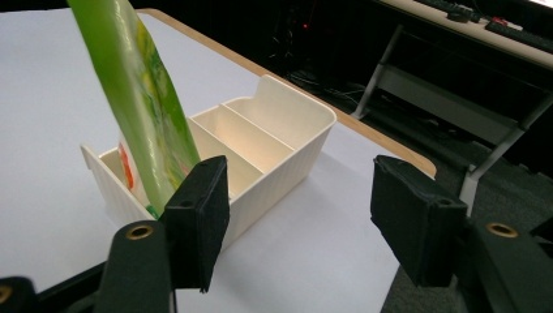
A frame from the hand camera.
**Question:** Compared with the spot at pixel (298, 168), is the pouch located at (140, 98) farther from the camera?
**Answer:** Nope.

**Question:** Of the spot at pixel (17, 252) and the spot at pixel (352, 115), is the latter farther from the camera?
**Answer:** Yep.

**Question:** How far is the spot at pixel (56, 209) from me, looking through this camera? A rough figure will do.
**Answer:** 272 millimeters.

